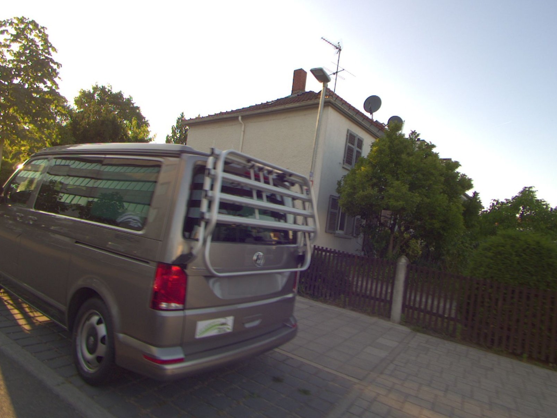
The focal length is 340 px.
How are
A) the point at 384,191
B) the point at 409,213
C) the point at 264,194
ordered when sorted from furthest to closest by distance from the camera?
the point at 384,191 → the point at 409,213 → the point at 264,194

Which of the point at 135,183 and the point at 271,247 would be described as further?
the point at 271,247

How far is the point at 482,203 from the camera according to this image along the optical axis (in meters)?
10.8

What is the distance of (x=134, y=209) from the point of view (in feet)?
8.47

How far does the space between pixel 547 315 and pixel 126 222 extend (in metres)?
5.91

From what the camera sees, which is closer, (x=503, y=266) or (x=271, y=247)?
(x=271, y=247)

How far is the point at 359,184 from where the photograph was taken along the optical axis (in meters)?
10.2

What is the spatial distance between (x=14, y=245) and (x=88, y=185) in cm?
142

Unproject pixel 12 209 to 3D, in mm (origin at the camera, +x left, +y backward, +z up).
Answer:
(3092, -3998, -8)

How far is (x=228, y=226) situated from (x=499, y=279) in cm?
497

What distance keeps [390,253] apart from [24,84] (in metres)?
10.6

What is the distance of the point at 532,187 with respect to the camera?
2018 cm

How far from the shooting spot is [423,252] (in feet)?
48.4

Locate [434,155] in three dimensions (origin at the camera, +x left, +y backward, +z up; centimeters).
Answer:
(-436, -966, 143)

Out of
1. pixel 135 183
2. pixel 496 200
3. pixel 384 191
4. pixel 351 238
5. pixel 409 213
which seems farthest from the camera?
pixel 496 200

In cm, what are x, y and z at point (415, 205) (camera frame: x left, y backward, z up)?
(-380, -955, 9)

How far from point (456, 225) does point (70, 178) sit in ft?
30.8

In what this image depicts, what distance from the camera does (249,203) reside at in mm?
2701

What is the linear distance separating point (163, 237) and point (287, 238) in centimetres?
150

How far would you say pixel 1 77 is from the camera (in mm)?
5901

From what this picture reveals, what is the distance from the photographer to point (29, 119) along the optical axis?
6.61 m

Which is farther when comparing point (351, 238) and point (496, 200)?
point (496, 200)

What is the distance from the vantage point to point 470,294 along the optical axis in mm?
5677
